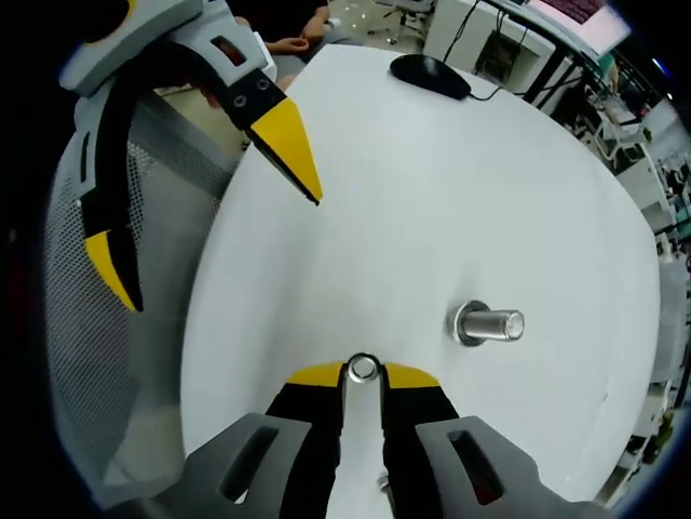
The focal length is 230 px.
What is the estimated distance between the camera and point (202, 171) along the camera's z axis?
0.556ft

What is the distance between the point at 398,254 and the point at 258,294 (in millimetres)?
115

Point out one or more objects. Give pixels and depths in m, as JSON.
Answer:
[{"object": "bolt", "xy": [488, 323], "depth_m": 0.119}, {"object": "little round washer", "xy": [363, 369], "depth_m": 0.129}]

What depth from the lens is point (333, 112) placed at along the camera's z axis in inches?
8.17

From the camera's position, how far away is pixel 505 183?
0.642 feet

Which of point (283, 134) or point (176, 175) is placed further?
point (176, 175)

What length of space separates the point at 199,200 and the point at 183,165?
0.041 metres

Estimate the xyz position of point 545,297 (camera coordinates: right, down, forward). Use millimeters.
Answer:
(197, 34, 172)

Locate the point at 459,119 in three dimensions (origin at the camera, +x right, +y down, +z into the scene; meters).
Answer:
(0.126, -0.173, 0.213)

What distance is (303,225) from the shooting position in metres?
0.180

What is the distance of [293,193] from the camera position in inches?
7.32

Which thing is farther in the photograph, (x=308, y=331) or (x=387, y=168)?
(x=387, y=168)

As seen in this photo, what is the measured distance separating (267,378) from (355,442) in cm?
8.9

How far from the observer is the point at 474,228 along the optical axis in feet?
0.602

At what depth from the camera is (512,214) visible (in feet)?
0.618

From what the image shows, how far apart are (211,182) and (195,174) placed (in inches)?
0.75

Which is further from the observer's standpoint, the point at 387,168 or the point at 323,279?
the point at 387,168

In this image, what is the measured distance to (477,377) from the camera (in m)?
0.157
